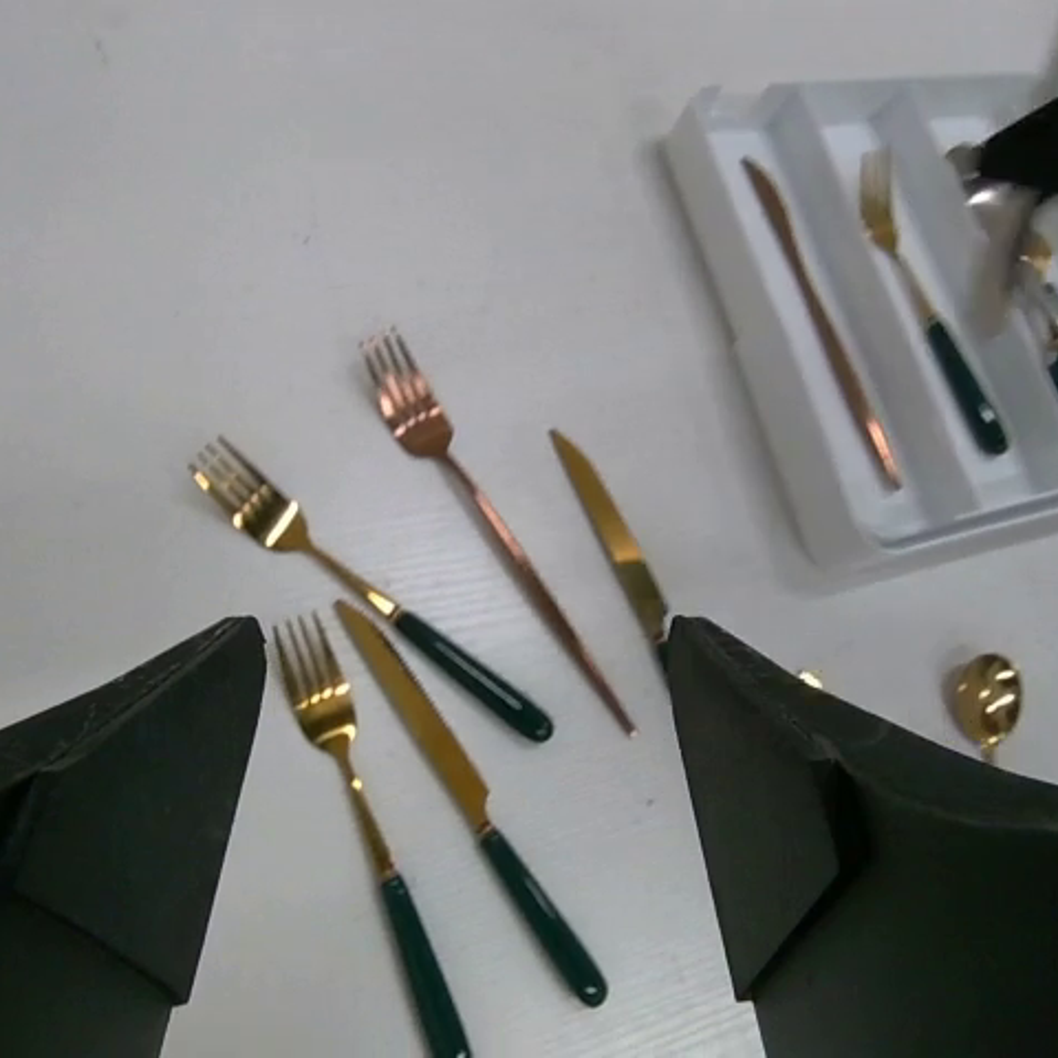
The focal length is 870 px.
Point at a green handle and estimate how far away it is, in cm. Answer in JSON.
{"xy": [554, 931], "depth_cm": 35.1}
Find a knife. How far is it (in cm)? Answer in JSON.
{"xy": [395, 682], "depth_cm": 36.8}
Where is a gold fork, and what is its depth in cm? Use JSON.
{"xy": [411, 408], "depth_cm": 40.3}
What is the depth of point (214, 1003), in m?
0.32
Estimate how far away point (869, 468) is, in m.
0.46
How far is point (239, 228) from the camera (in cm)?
41.1
